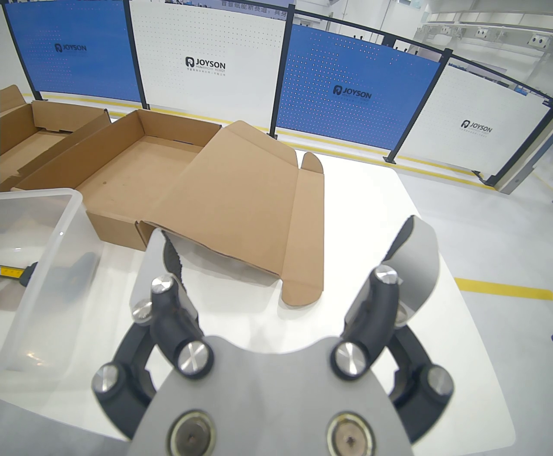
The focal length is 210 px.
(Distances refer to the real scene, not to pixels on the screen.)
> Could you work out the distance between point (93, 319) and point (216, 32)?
243.6 centimetres.
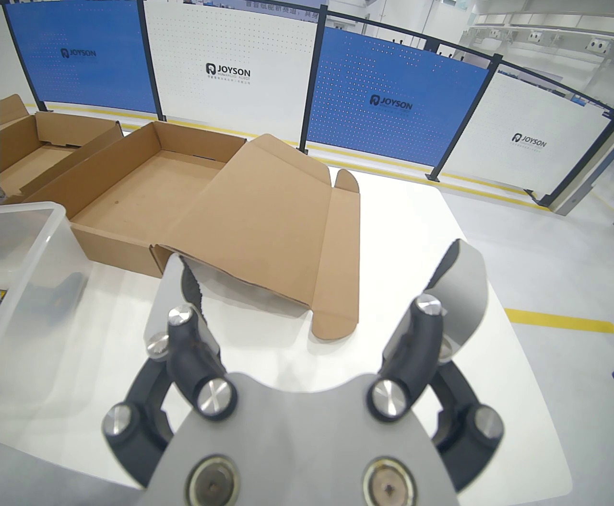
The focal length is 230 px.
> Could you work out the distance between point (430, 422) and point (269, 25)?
249.0 centimetres.
